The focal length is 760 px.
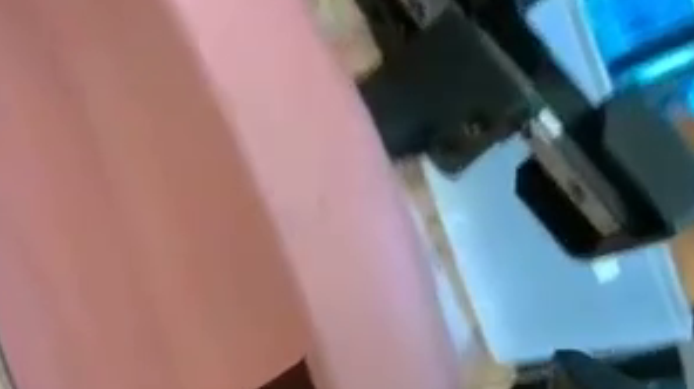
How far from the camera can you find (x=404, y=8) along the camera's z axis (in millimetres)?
206

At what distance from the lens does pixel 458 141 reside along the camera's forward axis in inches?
7.64

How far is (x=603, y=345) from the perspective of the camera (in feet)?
1.56

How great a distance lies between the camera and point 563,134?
18.5 cm
